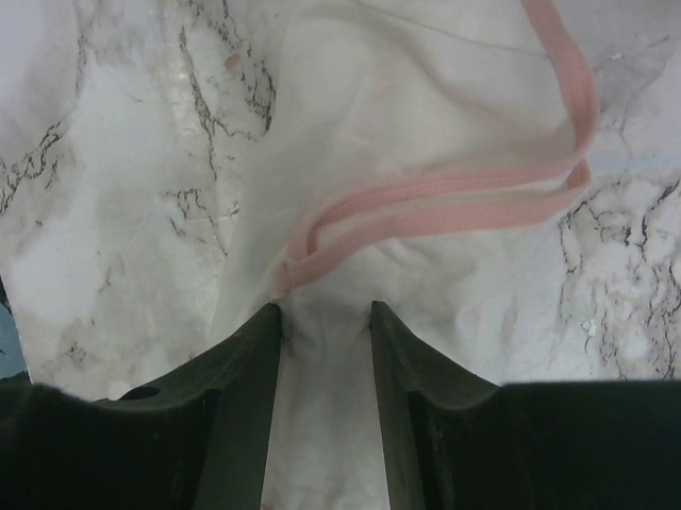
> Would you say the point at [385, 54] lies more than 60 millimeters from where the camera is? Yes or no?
yes
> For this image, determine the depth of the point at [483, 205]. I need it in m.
0.145 meters
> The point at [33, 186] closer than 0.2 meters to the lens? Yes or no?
yes
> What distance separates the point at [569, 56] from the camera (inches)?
5.4 inches
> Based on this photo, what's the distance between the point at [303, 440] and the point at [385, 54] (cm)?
14.3 centimeters
